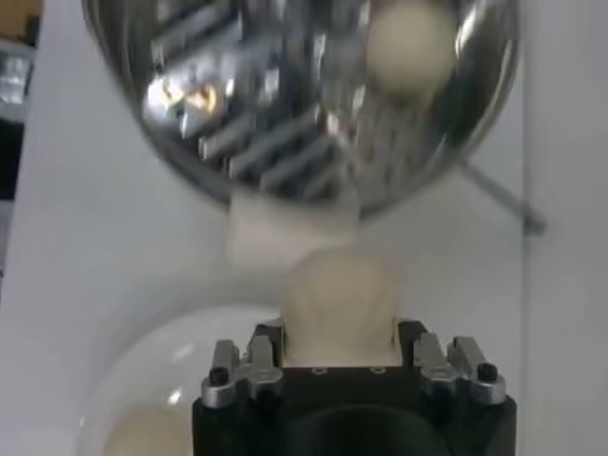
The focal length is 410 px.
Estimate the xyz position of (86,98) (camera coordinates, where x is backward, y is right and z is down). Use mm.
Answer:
(-459, -240, -142)

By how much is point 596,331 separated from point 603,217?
147 millimetres

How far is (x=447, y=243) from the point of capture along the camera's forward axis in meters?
0.487

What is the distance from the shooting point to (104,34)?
266mm

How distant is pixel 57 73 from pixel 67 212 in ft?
0.509

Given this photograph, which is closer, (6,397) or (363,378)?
(363,378)

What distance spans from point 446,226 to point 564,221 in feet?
0.526

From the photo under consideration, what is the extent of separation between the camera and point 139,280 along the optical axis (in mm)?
442

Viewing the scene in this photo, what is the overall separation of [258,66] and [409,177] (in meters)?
0.154

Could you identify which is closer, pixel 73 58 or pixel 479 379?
pixel 479 379

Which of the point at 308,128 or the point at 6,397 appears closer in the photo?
the point at 308,128

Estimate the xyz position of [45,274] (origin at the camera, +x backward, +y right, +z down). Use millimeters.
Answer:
(-433, -270, 49)

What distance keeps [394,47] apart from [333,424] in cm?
29.8

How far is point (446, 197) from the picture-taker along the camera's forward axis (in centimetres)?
49.4

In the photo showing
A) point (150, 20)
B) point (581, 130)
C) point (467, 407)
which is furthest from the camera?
point (581, 130)

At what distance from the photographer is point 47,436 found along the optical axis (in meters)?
0.415

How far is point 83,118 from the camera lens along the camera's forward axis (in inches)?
17.97

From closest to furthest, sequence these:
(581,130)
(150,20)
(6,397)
(150,20)
(6,397)
(581,130)

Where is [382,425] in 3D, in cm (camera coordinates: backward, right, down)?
(-12.6, 2.5, 6.2)

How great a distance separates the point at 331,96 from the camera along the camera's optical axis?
0.341 meters

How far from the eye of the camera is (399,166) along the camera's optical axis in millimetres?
344

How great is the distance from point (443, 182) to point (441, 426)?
403mm

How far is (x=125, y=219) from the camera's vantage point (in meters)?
0.448
